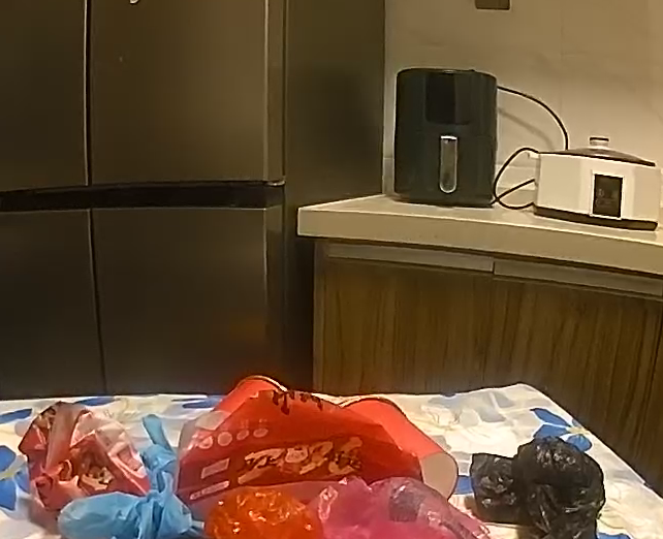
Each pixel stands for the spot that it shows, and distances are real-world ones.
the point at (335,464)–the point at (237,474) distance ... 60 millimeters
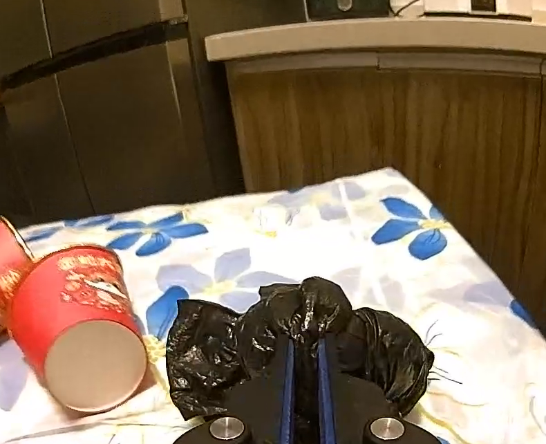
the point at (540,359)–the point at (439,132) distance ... 585 millimeters
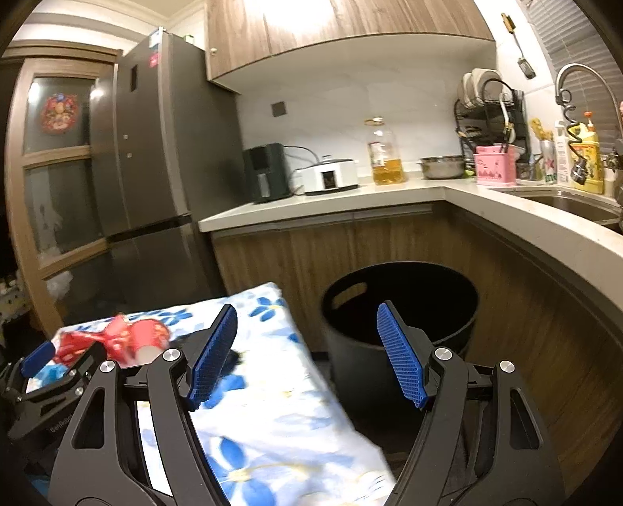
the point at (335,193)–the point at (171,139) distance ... 719 millimeters
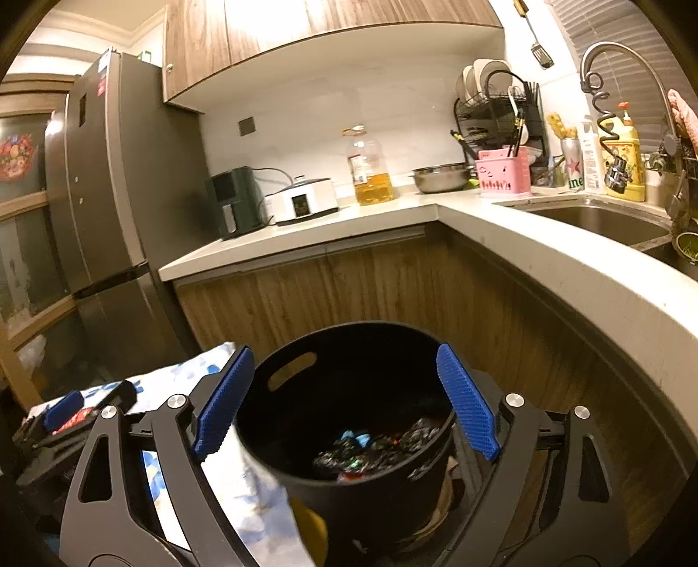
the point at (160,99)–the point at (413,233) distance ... 1231 millimeters
